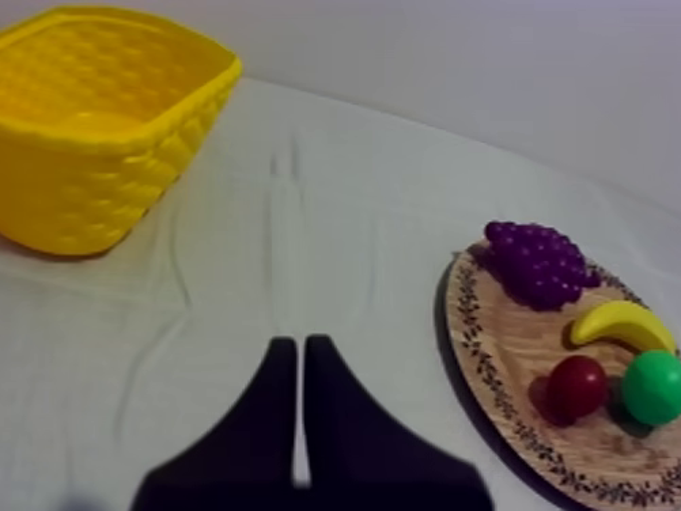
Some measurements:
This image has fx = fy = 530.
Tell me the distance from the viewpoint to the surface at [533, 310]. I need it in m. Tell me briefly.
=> Relative to the camera, the surface at [533, 310] sits at a depth of 0.481 metres.
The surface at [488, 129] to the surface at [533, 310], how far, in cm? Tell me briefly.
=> The distance separating the surface at [488, 129] and the surface at [533, 310] is roughly 34.4 centimetres.
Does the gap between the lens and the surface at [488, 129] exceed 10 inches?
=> yes
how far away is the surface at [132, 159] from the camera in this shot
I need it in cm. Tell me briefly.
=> In this image, the depth of the surface at [132, 159] is roughly 28.7 centimetres.
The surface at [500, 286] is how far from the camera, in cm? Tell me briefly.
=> Relative to the camera, the surface at [500, 286] sits at a depth of 47.8 centimetres.
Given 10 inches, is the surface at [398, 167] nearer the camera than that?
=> no
